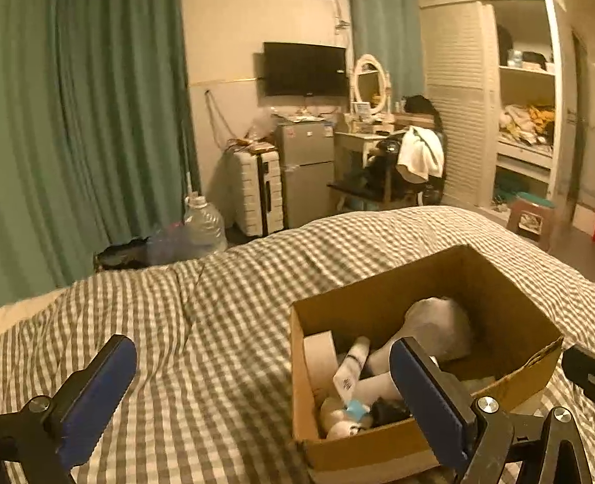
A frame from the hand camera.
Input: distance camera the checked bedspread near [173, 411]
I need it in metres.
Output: 0.285 metres or so.
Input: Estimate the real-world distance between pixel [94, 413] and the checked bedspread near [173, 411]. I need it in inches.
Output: About 10.6 inches apart.
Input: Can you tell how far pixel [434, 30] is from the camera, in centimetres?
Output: Depth: 238.0 centimetres.
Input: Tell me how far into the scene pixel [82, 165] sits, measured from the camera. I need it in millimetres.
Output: 1803 millimetres, roughly.
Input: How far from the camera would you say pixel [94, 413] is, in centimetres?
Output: The camera is 6.5 centimetres from pixel [94, 413].
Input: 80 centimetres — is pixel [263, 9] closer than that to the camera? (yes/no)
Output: No
